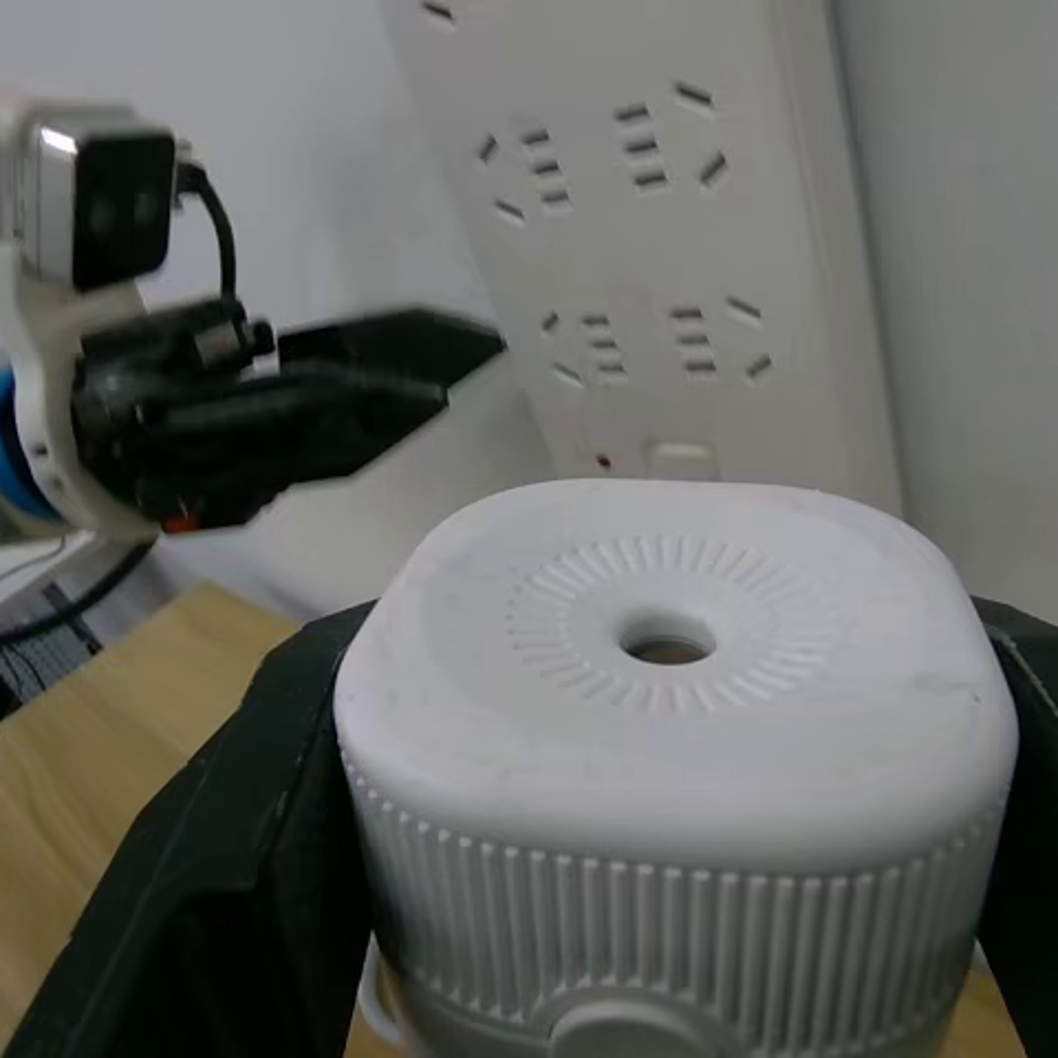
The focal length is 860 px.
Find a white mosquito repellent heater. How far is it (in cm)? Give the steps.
Position in the image: (679, 737)
Endpoints: (347, 769), (1010, 769)
Size in the image = 1010 - 347 = 663 px
Actual size ≈ 5.0 cm
Depth = focal length × actual size / size in the image = 860 × 5.0 / 663 = 6.5 cm
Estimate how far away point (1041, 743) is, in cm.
6.8
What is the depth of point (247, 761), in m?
0.067
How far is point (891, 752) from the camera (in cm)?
6.2
